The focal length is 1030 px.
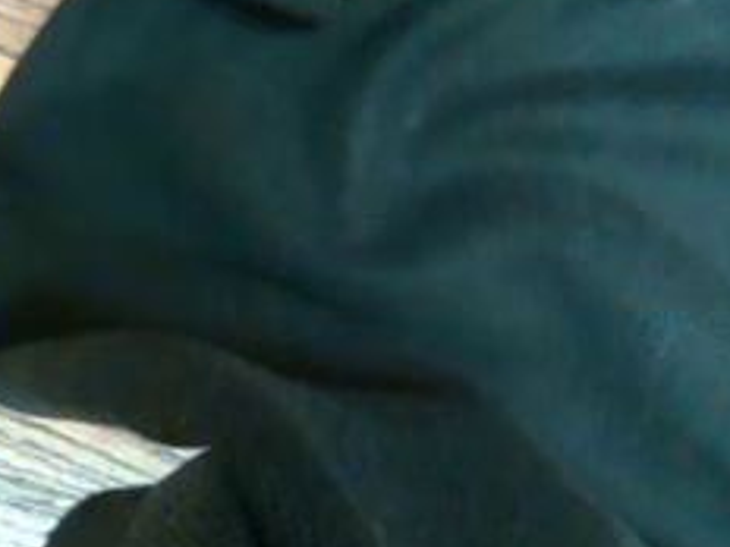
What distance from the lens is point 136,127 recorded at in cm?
18.3

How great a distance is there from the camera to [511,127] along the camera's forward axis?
189mm

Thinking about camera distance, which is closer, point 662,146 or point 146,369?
point 146,369

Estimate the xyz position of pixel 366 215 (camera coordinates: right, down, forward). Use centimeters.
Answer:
(0.0, -1.0, 18.8)

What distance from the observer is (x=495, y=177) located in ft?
0.624

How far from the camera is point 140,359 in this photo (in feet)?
0.572

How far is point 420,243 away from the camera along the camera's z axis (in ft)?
0.622

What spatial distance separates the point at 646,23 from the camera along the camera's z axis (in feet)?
0.625

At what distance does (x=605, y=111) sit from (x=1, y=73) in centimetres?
10.8

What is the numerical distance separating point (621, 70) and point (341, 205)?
5.7 cm

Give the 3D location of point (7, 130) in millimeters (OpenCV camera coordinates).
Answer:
(-63, -25, 182)

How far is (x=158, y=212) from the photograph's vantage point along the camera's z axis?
0.185 m

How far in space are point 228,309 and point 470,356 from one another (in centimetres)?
4.6

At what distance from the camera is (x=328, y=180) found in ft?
0.609

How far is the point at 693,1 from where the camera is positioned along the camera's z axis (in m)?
0.191

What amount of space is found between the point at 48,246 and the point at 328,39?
0.061m

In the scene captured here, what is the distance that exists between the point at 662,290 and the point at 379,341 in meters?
0.056

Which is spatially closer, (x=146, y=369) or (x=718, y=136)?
(x=146, y=369)

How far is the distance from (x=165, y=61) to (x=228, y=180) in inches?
0.91

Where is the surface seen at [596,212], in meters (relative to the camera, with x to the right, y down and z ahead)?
(0.043, -0.011, 0.194)
